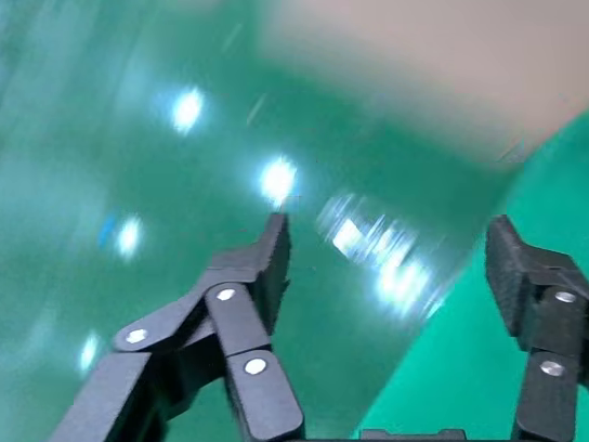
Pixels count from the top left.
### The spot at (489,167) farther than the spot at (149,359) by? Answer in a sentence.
The spot at (489,167) is farther by 17.0 cm.

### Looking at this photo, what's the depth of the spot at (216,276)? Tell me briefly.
13.3 cm.

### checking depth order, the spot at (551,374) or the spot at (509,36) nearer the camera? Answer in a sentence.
The spot at (551,374) is closer.

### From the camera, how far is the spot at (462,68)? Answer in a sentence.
It's 29.6 cm away.

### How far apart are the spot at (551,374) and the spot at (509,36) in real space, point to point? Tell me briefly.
Around 25.0 cm.

